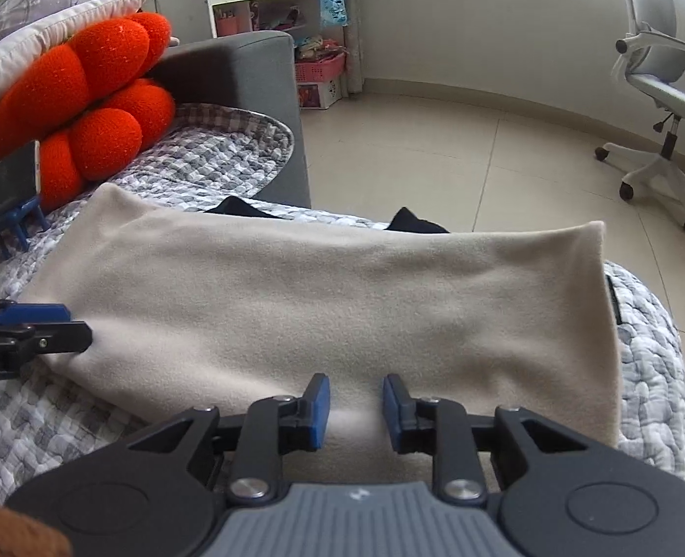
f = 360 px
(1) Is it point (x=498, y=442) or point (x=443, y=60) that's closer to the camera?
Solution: point (x=498, y=442)
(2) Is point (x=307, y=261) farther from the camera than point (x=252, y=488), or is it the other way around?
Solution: point (x=307, y=261)
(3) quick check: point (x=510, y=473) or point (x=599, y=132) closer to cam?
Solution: point (x=510, y=473)
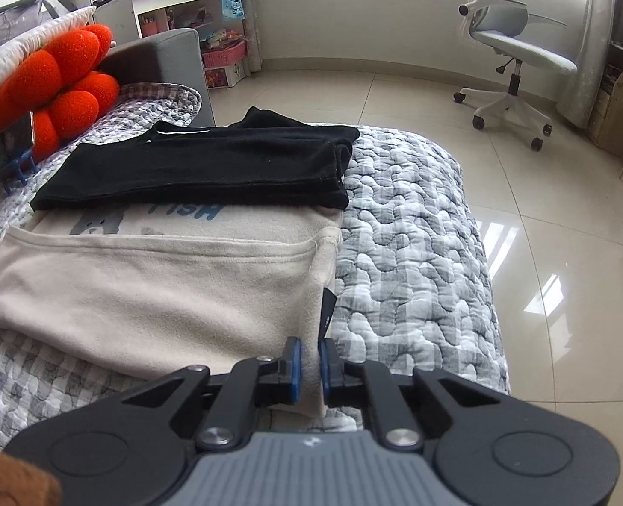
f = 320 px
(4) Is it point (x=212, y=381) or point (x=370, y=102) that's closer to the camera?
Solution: point (x=212, y=381)
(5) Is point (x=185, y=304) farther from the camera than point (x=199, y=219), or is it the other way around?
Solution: point (x=199, y=219)
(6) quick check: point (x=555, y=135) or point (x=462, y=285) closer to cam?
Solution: point (x=462, y=285)
